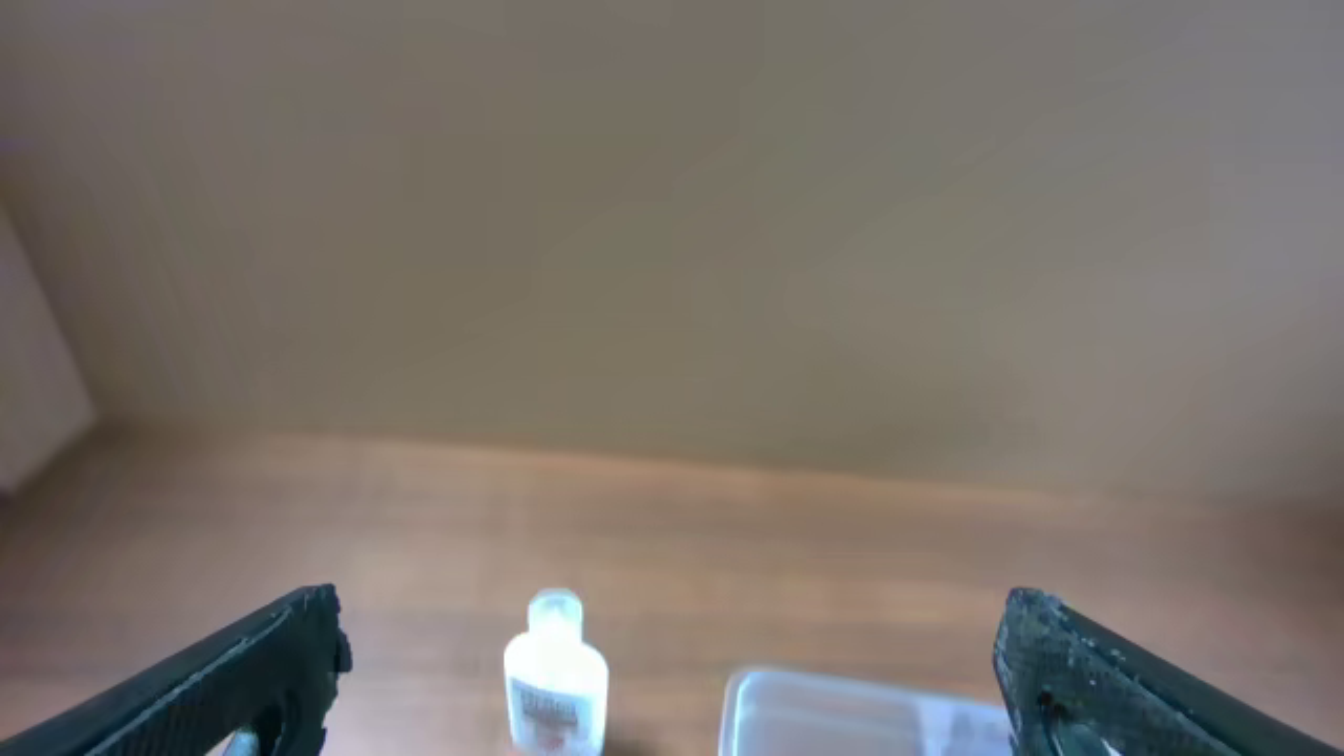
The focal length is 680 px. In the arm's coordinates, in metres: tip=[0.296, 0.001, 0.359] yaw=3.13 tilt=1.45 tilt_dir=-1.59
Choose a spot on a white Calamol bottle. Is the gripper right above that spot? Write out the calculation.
White Calamol bottle: pixel (557, 675)
Going straight down, the gripper lands: below the image
Gap right in the image ≈ -0.041 m
Gap up in the image ≈ 0.169 m
Image right, in the arm's axes = (cos(yaw), sin(yaw)) = (cos(3.13), sin(3.13)) = (-1.000, 0.012)
Image up, in the arm's axes = (-sin(yaw), cos(yaw)) = (-0.012, -1.000)
Move = gap right × image right + gap up × image up = -0.041 × (-1.000, 0.012) + 0.169 × (-0.012, -1.000) = (0.039, -0.169) m
Target = tip + move = (0.296, 0.001) + (0.039, -0.169) = (0.335, -0.168) m
Length of the move = √(0.039² + (-0.169)²) = 0.173 m
Lined up (within 0.02 m)? 0.173 ≥ 0.02, so no
